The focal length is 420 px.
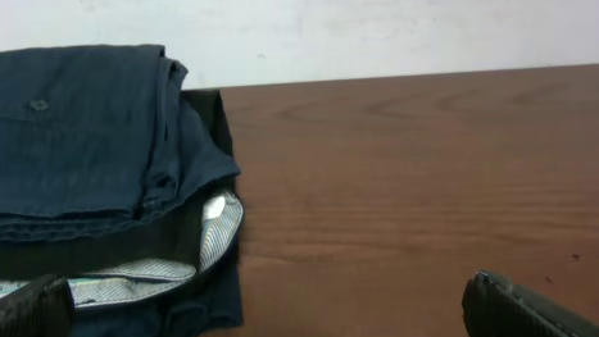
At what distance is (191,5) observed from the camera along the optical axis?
1.718 ft

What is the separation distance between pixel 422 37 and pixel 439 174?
0.853ft

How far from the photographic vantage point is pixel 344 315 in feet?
0.930

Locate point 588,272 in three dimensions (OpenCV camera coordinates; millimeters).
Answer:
(207, 74, 316)

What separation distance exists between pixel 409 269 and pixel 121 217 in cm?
20.8

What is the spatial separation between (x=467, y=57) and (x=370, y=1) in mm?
173

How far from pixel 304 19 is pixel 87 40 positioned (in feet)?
0.960

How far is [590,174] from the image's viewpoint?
414 millimetres

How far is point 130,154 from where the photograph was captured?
28.5 cm

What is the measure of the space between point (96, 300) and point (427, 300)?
211mm

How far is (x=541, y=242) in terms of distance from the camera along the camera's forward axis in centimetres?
34.0

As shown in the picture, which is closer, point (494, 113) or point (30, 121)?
point (30, 121)

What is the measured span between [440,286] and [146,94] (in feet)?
0.866

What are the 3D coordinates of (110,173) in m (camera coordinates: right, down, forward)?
(-0.127, 0.003, 0.273)

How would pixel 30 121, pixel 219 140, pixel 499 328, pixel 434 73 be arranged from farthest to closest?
1. pixel 434 73
2. pixel 219 140
3. pixel 30 121
4. pixel 499 328

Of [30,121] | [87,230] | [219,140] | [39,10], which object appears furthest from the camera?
[39,10]

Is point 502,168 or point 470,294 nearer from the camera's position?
point 470,294

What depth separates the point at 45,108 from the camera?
30.4 centimetres

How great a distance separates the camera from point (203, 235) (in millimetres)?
277

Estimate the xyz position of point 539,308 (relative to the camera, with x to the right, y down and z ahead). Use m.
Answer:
(0.044, 0.026, 0.081)

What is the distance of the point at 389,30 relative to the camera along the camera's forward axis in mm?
576

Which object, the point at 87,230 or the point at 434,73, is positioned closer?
the point at 87,230

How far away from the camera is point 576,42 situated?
2.037ft
